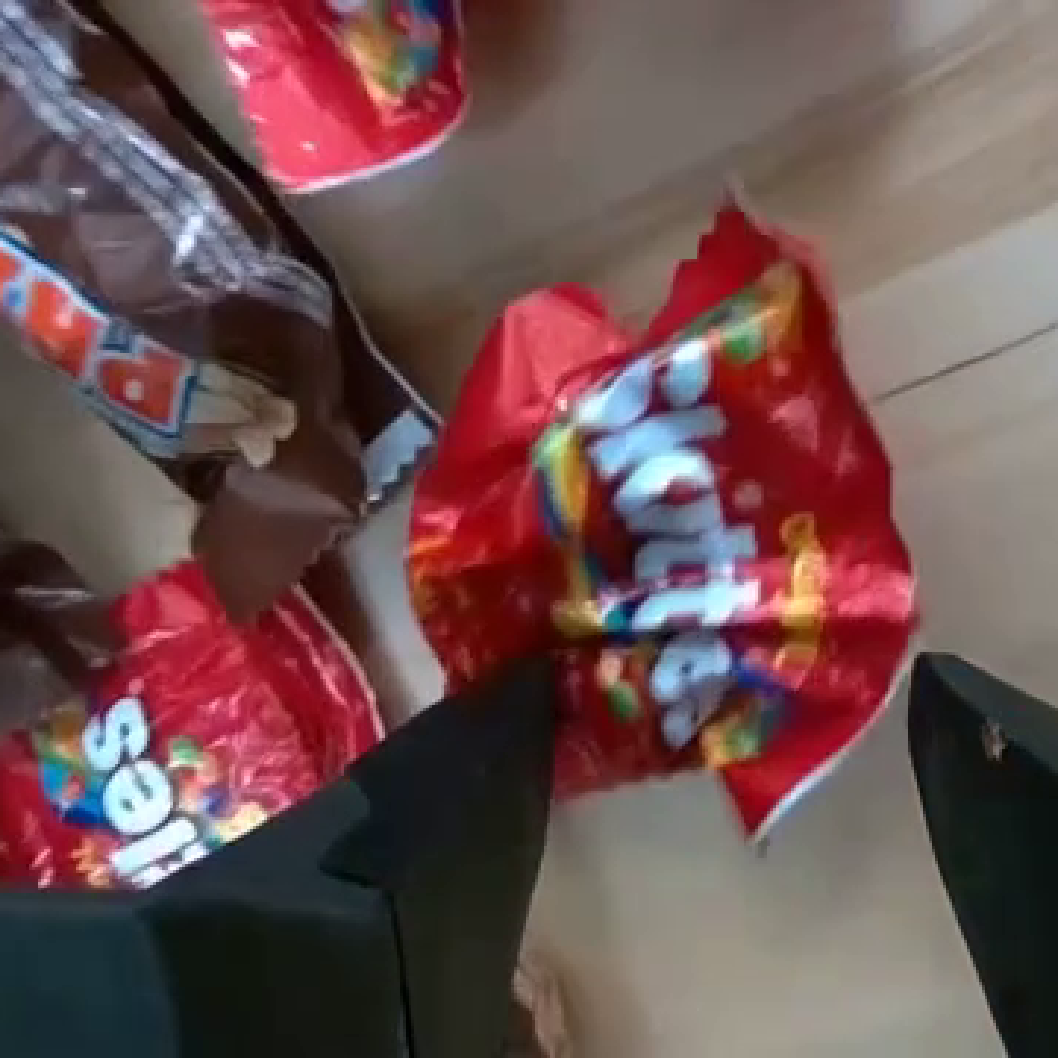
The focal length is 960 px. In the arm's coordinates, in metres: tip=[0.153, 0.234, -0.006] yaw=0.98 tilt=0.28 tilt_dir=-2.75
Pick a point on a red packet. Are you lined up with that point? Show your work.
Red packet: at (665, 545)
Going straight down, the gripper lands at: (743, 702)
Gap right in the image ≈ -0.004 m
Gap up in the image ≈ 0.021 m
Image right, in the arm's axes = (cos(yaw), sin(yaw)) = (cos(0.98), sin(0.98)) = (0.557, 0.830)
Image up, in the arm's axes = (-sin(yaw), cos(yaw)) = (-0.830, 0.557)
Move = gap right × image right + gap up × image up = -0.004 × (0.557, 0.830) + 0.021 × (-0.830, 0.557) = (-0.020, 0.008) m
New position = tip + move = (0.153, 0.234) + (-0.020, 0.008) = (0.133, 0.242) m
Length of the move = √((-0.020)² + 0.008²) = 0.022 m
Lined up (within 0.02 m)? 0.022 ≥ 0.02, so no
